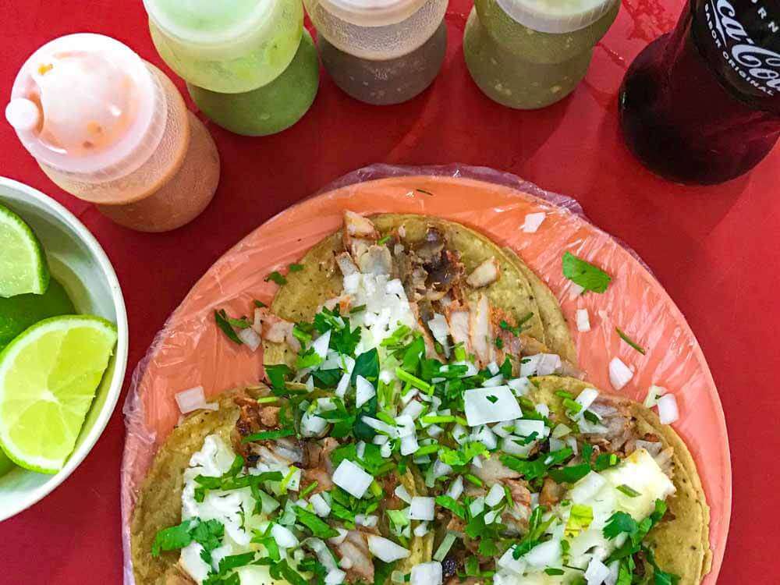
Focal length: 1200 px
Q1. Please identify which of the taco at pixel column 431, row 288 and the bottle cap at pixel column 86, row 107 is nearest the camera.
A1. The bottle cap, I think.

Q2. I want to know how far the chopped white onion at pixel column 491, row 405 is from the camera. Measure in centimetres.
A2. 43.2 centimetres.

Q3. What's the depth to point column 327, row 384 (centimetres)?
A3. Depth: 44.1 centimetres.

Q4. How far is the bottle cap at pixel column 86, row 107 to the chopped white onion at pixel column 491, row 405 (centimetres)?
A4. I get 17.4 centimetres.

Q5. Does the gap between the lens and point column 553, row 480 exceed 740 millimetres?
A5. No

